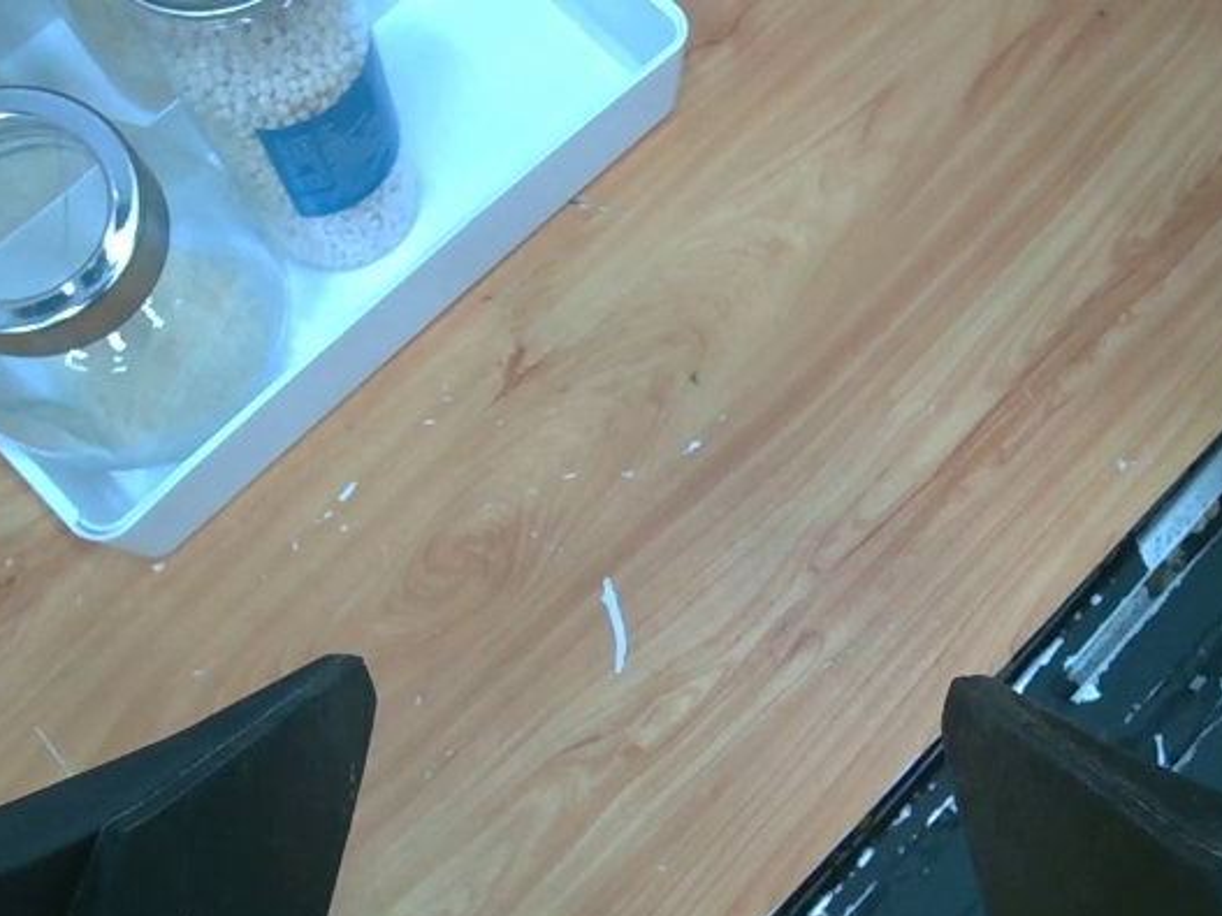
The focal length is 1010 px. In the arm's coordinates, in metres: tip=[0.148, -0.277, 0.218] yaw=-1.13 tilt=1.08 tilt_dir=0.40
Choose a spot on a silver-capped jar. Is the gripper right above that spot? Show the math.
Silver-capped jar: at (89, 284)
Spot straight below the gripper: (617, 738)
Offset right in the picture ≈ -0.141 m
Offset up in the picture ≈ 0.107 m
Picture right, in the arm's axes = (cos(yaw), sin(yaw)) = (cos(-1.13), sin(-1.13)) = (0.427, -0.904)
Picture up, in the arm's axes = (-sin(yaw), cos(yaw)) = (0.904, 0.427)
Move = offset right × picture right + offset up × picture up = -0.141 × (0.427, -0.904) + 0.107 × (0.904, 0.427) = (0.037, 0.173) m
Goal = tip + move = (0.148, -0.277) + (0.037, 0.173) = (0.185, -0.104) m
Length of the move = √(0.037² + 0.173²) = 0.177 m
Lined up (within 0.02 m)? 0.177 ≥ 0.02, so no
